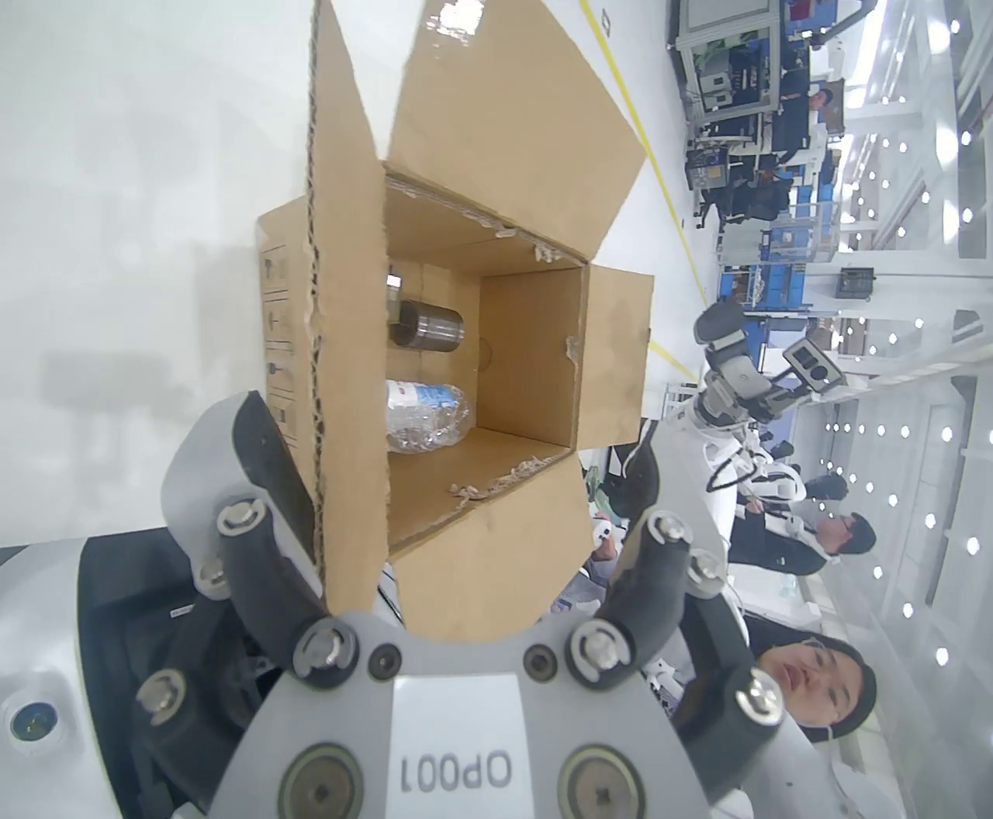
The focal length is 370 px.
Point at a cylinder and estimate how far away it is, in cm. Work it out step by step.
Position in the image: (427, 328)
Endpoints: (396, 322), (465, 335)
Size in the image = sqrt((465 - 396)^2 + (335 - 322)^2) = 70 px
True size: about 8.1 cm
Distance from the camera = focal length * true size / size in the image = 370 * 8.1 / 70 = 42.8 cm
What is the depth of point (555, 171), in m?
0.295
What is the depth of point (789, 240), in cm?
641.5
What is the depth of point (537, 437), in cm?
49.3
